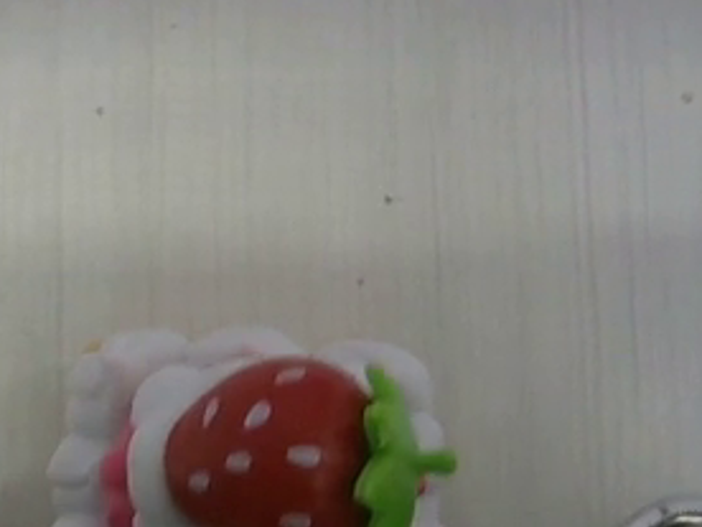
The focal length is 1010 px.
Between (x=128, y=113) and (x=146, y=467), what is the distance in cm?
8.3

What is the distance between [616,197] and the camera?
0.172 m

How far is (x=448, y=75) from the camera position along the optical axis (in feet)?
0.566

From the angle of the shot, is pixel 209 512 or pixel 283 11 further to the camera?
pixel 283 11

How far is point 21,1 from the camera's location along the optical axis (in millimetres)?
164

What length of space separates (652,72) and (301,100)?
0.194 ft

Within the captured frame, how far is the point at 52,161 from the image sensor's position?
0.159 meters

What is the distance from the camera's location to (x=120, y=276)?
0.157m

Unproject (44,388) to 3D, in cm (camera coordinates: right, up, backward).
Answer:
(-4.8, -1.9, -15.1)

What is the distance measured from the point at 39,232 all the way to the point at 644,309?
0.322 feet

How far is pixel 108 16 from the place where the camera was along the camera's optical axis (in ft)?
0.545

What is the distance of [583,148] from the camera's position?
0.173 m

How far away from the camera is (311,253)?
0.533 feet

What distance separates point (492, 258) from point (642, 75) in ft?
0.134

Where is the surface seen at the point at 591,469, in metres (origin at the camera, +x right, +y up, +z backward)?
(0.038, -0.033, -0.161)

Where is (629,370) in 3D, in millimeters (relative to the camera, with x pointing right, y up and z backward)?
(44, -18, -166)

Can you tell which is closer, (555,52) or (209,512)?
(209,512)

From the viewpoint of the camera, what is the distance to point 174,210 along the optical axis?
0.161 metres

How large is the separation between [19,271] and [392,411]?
0.087 meters
